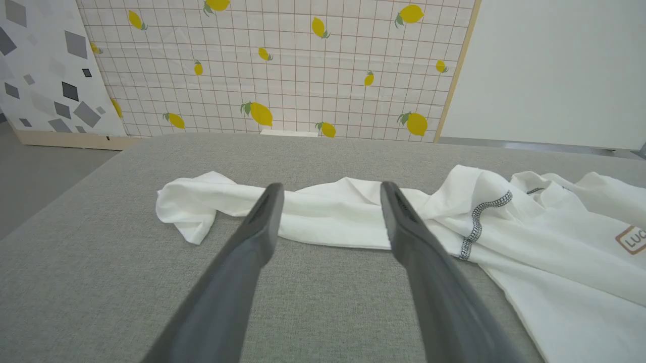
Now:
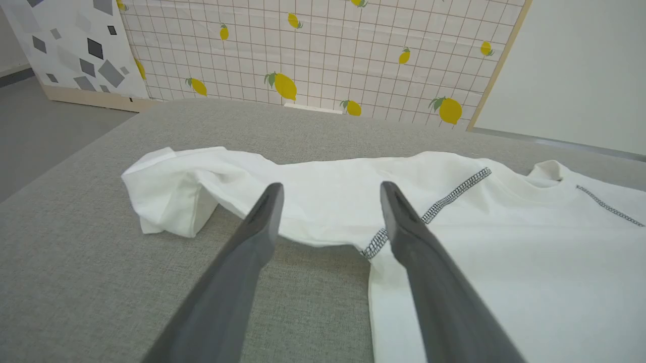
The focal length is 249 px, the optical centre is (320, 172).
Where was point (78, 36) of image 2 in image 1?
[53, 80]
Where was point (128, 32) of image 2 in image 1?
[104, 73]
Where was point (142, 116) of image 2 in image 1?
[124, 154]
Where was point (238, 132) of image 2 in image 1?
[217, 162]
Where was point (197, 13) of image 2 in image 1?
[171, 52]
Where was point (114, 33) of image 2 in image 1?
[89, 75]
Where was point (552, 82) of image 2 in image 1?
[506, 90]
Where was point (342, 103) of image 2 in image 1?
[317, 125]
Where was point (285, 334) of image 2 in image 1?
[266, 332]
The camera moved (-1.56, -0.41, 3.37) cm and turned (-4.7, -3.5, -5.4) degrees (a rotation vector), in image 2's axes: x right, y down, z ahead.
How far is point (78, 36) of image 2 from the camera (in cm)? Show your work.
Same point in image 1: (53, 80)
Lens distortion: too large to triangulate
Depth ≈ 87.7 cm
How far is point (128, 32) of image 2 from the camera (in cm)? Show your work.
Same point in image 1: (104, 73)
Lens distortion: too large to triangulate
Depth ≈ 84.7 cm
